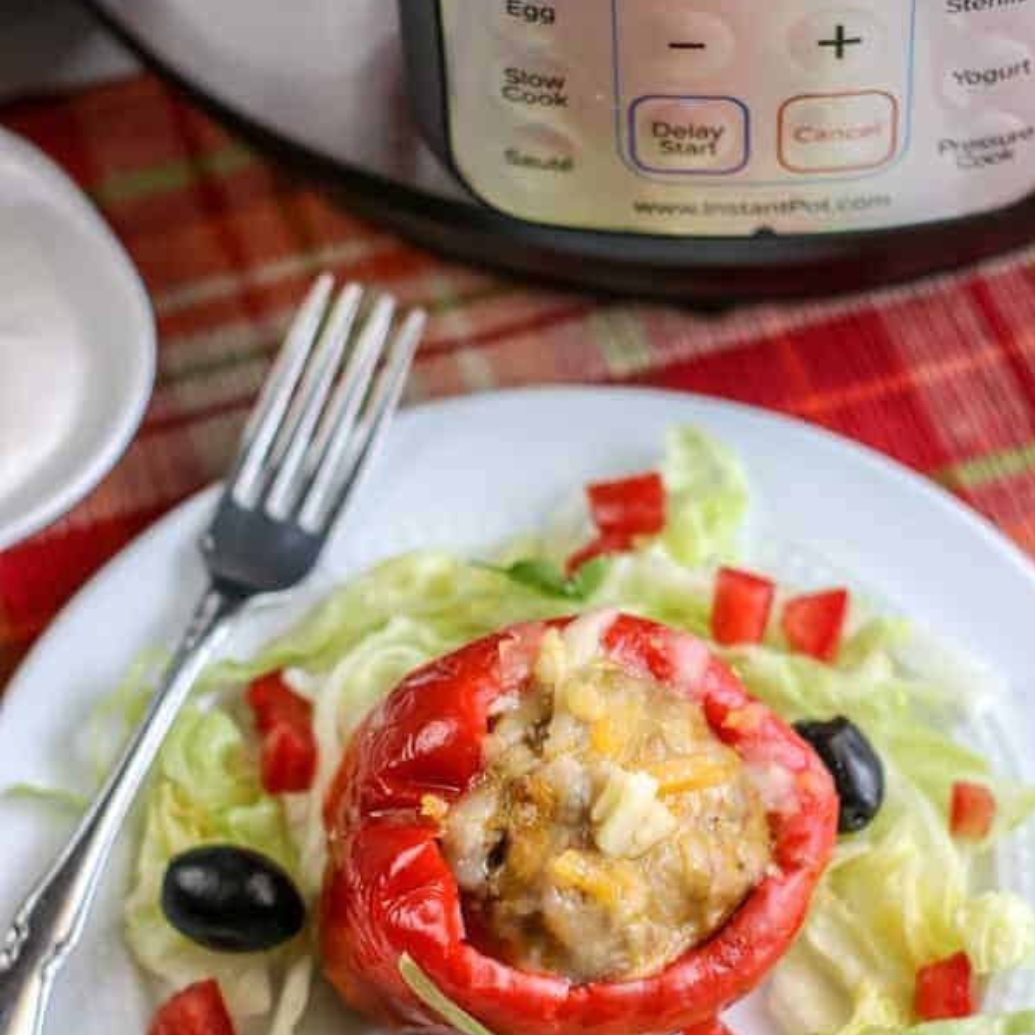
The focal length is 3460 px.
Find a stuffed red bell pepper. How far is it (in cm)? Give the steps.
Location: (571, 841)
Opposite edges: (321, 907), (827, 775)
Apparent size = sqrt((827 - 321)**2 + (907 - 775)**2) = 523 px
Real size ~ 8.6 cm
Distance = focal length * real size / apparent size = 3460 * 8.6 / 523 = 56.9 cm
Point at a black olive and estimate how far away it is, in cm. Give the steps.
Location: (231, 898)
Opposite edges: (165, 879), (304, 921)
Apparent size = sqrt((304 - 165)**2 + (921 - 879)**2) = 145 px
Real size ~ 2.5 cm
Distance = focal length * real size / apparent size = 3460 * 2.5 / 145 = 59.7 cm
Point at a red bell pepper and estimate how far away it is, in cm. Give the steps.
Location: (425, 895)
Opposite edges: (325, 891), (838, 812)
Apparent size = sqrt((838 - 325)**2 + (891 - 812)**2) = 519 px
Real size ~ 8.6 cm
Distance = focal length * real size / apparent size = 3460 * 8.6 / 519 = 57.3 cm
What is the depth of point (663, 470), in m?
0.660
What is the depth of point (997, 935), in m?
0.586
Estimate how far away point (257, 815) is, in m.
0.613
